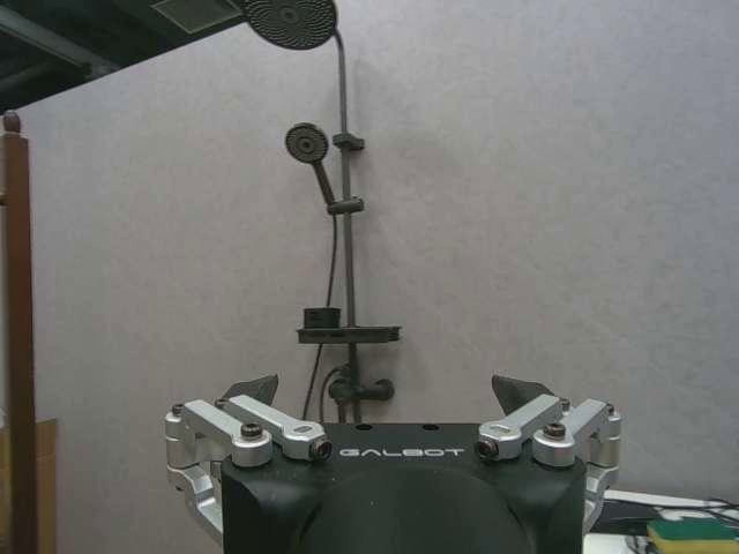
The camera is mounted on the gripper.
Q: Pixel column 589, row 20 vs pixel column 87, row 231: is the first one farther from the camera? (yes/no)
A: No.
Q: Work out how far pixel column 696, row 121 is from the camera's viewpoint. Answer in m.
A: 1.00
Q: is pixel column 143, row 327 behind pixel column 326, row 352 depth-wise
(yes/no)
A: Yes.
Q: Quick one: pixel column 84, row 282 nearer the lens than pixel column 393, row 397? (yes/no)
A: No.
